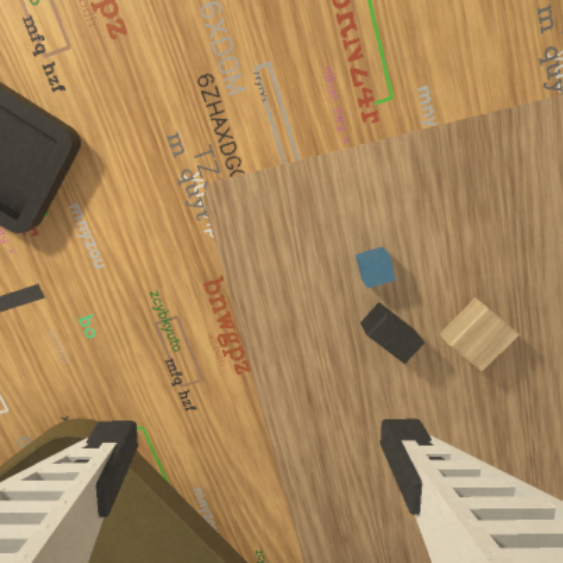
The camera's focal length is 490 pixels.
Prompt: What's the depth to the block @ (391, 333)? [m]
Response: Roughly 0.302 m from the viewpoint.

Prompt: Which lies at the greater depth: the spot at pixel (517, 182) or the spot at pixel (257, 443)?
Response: That's the spot at pixel (257, 443).

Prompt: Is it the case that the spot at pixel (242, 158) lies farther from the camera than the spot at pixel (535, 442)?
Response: no

